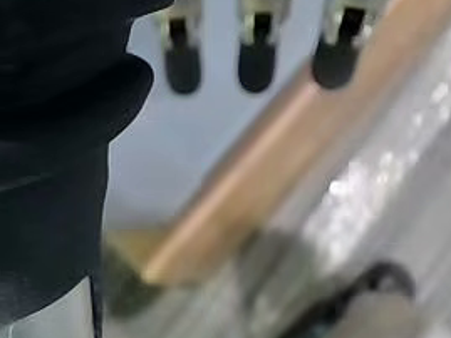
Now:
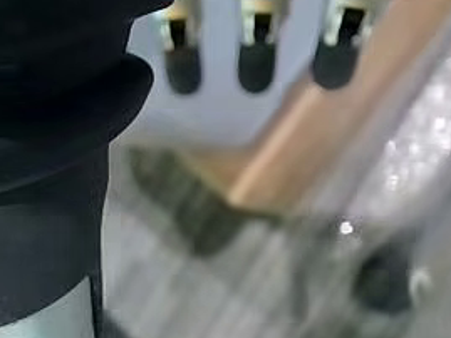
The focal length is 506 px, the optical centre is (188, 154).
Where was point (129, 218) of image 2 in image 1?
hidden
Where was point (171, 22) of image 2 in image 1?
on the gripper
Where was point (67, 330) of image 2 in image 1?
on the gripper
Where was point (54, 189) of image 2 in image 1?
on the gripper
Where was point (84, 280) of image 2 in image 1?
on the gripper
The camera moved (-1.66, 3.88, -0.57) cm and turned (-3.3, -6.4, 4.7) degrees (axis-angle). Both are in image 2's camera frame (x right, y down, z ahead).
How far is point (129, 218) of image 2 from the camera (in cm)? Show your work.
In image 1: hidden, so can't triangulate
Depth ≈ 68.7 cm
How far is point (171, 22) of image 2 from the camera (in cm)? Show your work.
In image 1: it moves with the camera, so can't triangulate
Depth ≈ 15.9 cm
